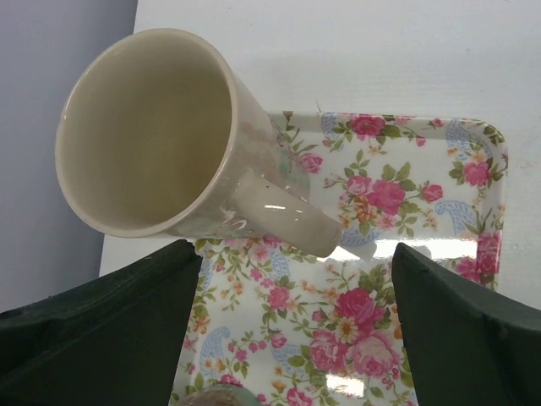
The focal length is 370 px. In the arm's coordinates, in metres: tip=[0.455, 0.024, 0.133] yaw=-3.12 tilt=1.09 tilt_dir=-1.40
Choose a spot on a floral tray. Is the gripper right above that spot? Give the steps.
Floral tray: at (294, 337)
Spot straight below the gripper: (342, 260)
Error right in the picture ≈ -0.035 m
Error up in the picture ≈ -0.055 m
Picture right, in the arm's axes = (cos(yaw), sin(yaw)) = (cos(-3.12), sin(-3.12)) = (-1.000, -0.022)
Picture up, in the arm's axes = (-sin(yaw), cos(yaw)) = (0.022, -1.000)
Move = error right · picture right + error up · picture up = -0.035 · (-1.000, -0.022) + (-0.055) · (0.022, -1.000) = (0.034, 0.056) m
Goal = tip + move = (0.455, 0.024) + (0.034, 0.056) = (0.489, 0.080) m
Length of the move = √(0.034² + 0.056²) = 0.066 m
Lined up (within 0.02 m)? 0.066 ≥ 0.02, so no
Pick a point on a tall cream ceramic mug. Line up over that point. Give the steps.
Tall cream ceramic mug: at (177, 165)
Spot straight below the gripper: (342, 260)
Error right in the picture ≈ -0.085 m
Error up in the picture ≈ 0.054 m
Picture right, in the arm's axes = (cos(yaw), sin(yaw)) = (cos(-3.12), sin(-3.12)) = (-1.000, -0.022)
Picture up, in the arm's axes = (-sin(yaw), cos(yaw)) = (0.022, -1.000)
Move = error right · picture right + error up · picture up = -0.085 · (-1.000, -0.022) + 0.054 · (0.022, -1.000) = (0.086, -0.052) m
Goal = tip + move = (0.455, 0.024) + (0.086, -0.052) = (0.541, -0.028) m
Length of the move = √(0.086² + (-0.052)²) = 0.100 m
Lined up before moving (within 0.02 m)? 0.100 ≥ 0.02, so no
